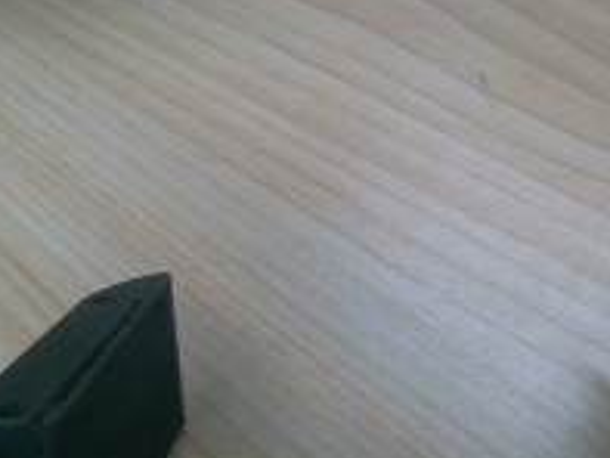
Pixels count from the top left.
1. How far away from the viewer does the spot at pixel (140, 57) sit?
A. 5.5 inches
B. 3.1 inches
A
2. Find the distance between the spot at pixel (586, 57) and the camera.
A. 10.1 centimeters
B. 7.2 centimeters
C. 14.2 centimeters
C
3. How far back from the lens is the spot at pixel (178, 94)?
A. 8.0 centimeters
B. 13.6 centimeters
B
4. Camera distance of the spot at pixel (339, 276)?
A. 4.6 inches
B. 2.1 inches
A
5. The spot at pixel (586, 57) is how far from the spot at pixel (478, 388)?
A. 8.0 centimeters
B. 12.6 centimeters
A
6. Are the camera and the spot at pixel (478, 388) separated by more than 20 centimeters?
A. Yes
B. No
B
